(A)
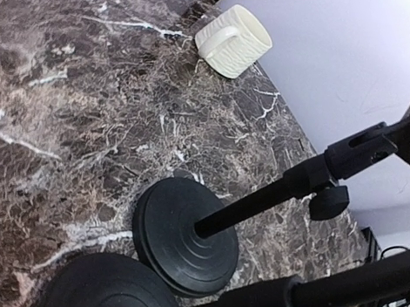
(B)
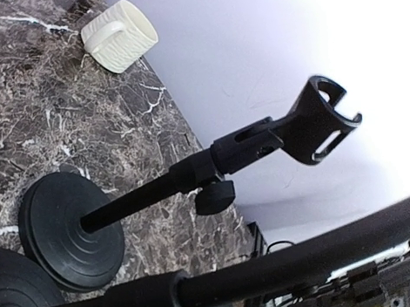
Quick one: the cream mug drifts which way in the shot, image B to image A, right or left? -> right
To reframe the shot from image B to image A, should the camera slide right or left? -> left
